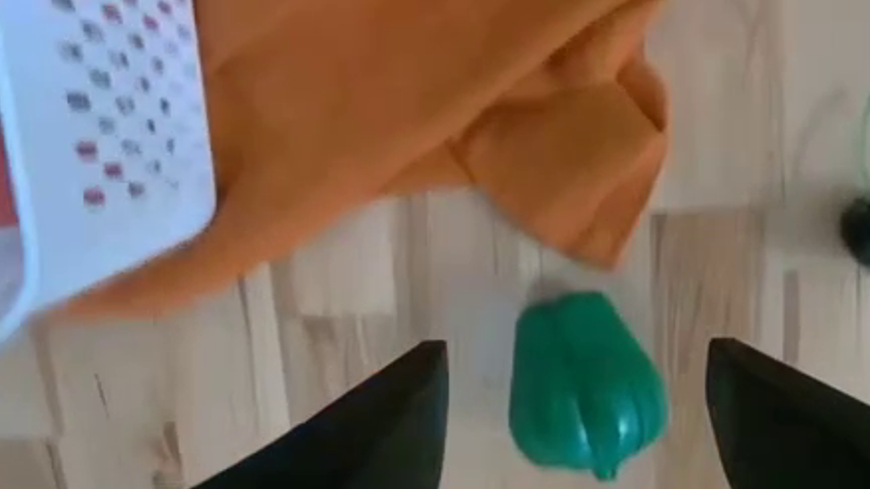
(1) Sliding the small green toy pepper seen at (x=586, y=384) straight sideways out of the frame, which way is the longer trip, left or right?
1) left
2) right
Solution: 1)
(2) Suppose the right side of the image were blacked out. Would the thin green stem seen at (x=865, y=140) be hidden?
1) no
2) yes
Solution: 2)
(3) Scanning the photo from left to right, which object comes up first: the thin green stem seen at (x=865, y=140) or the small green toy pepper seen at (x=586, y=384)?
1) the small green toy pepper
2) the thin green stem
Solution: 1)
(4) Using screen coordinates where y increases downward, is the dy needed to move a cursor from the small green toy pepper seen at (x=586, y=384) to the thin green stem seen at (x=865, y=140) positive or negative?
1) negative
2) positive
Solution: 1)
